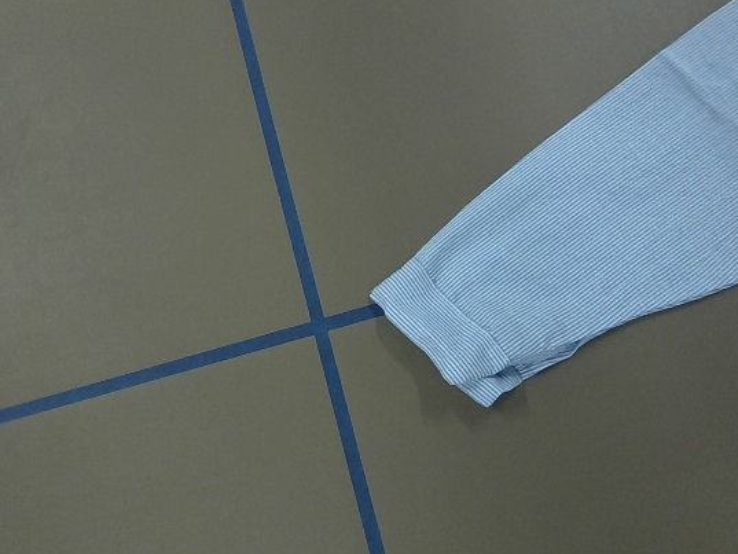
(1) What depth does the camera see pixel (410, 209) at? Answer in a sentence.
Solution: Its depth is about 47.5 centimeters.
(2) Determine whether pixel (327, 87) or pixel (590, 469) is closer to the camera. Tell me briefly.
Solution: Going with pixel (590, 469).
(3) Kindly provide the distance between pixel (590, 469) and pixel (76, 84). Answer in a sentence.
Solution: My estimate is 48.8 centimeters.
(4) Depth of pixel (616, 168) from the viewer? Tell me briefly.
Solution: Maybe 46.4 centimeters.
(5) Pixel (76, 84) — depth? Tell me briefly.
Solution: 51.5 centimeters, roughly.
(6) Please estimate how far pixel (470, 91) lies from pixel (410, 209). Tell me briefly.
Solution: 10.5 centimeters
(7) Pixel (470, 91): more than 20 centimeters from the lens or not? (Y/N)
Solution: Y
